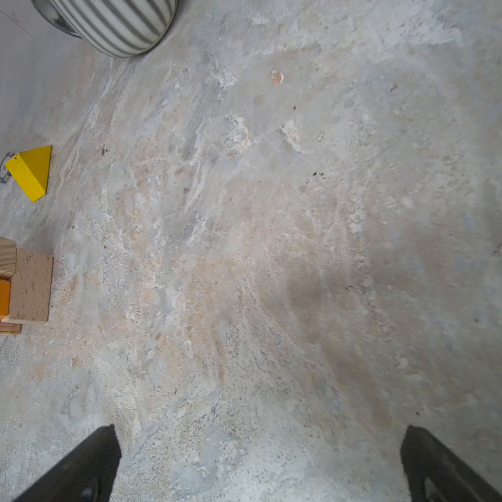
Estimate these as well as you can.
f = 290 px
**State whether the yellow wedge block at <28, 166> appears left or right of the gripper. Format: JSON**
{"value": "left"}

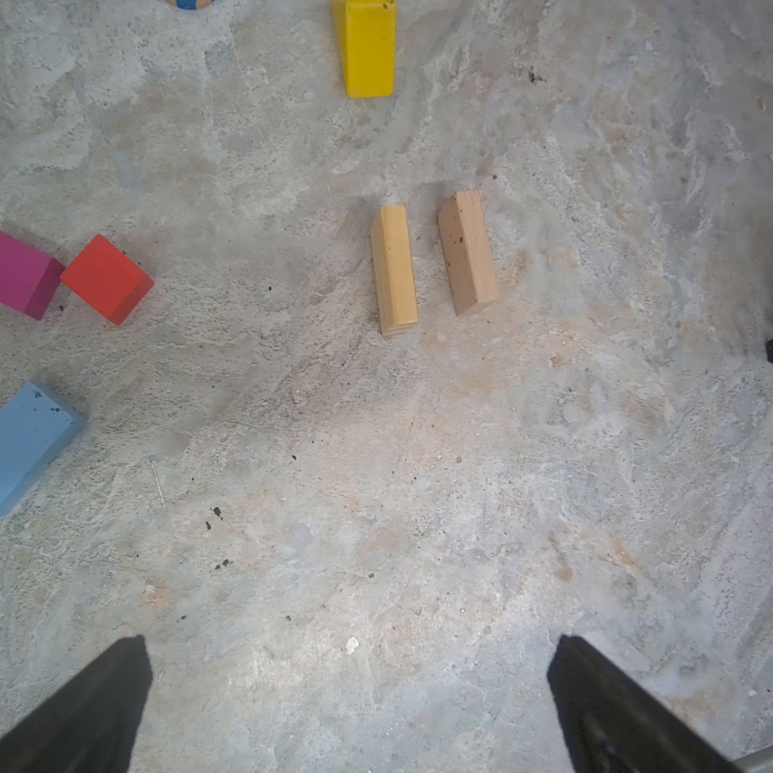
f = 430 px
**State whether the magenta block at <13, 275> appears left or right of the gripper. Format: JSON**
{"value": "left"}

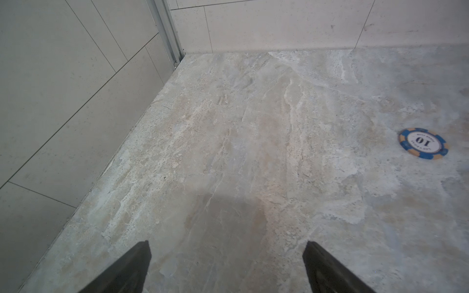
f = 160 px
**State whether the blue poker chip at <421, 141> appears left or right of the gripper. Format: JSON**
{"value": "right"}

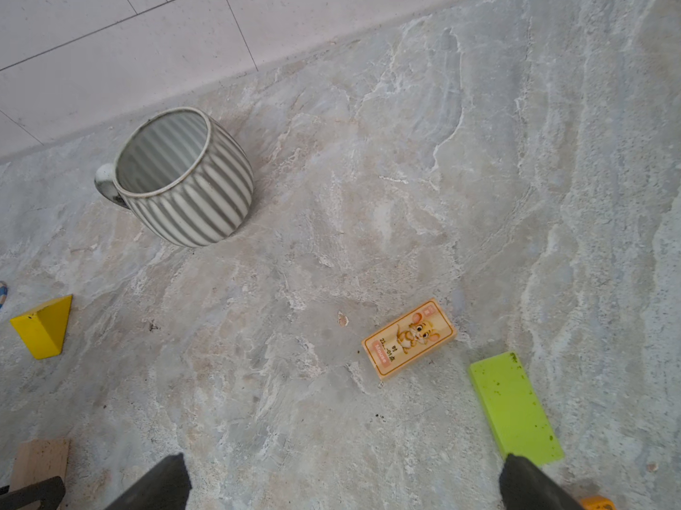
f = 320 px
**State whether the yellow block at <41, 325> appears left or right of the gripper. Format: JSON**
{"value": "left"}

